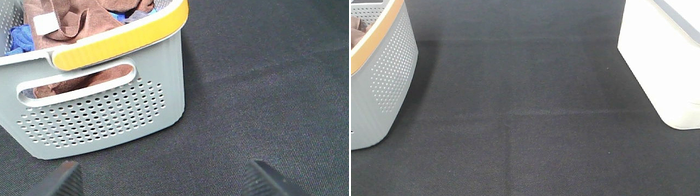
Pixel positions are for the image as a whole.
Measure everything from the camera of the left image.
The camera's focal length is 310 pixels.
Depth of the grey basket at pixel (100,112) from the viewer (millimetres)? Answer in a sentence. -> It's about 355 mm away.
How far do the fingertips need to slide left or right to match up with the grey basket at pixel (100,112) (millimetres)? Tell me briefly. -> About 67 mm to the left, I think.
